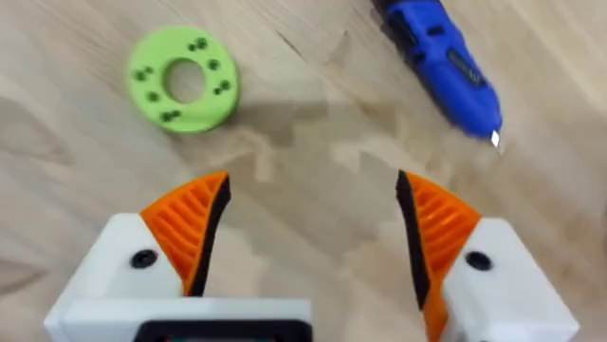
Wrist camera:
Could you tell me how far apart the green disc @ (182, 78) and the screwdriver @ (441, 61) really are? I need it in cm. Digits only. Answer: 22.9
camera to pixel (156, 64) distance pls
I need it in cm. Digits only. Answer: 28.7
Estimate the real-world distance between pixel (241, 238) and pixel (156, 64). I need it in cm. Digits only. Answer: 17.6
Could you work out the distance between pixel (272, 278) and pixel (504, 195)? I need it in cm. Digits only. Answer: 26.8
